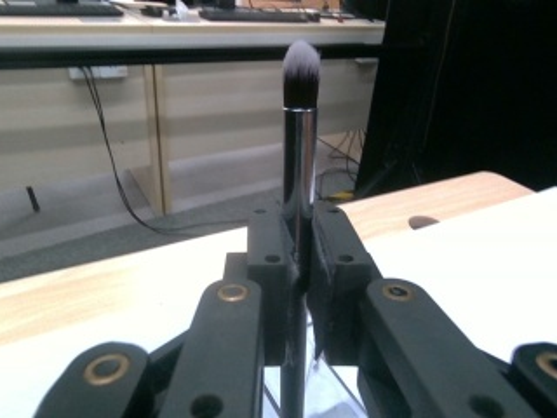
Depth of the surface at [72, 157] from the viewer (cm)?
122.4 centimetres from the camera.
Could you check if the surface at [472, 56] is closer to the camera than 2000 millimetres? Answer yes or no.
Yes.
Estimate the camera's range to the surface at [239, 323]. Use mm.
Depth: 62 millimetres.
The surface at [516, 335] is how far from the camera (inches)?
13.0 inches from the camera.
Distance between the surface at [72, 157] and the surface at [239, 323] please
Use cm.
Just about 136.2 centimetres.
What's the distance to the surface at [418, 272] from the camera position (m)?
0.386 metres.
